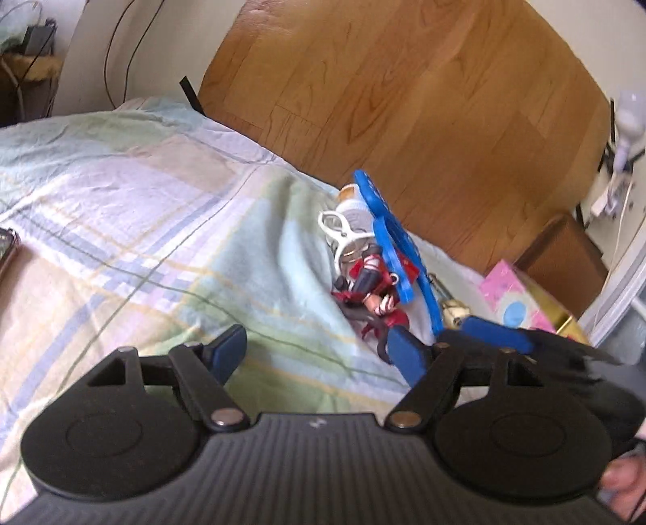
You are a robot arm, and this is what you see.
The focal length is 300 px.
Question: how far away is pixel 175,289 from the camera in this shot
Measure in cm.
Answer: approximately 16 cm

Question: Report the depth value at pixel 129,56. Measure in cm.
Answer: approximately 39 cm

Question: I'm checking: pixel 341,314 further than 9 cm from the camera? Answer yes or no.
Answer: yes

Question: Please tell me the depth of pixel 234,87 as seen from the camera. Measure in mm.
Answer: approximately 436 mm

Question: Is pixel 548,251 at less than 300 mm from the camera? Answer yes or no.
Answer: no

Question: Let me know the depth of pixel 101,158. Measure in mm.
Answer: approximately 232 mm

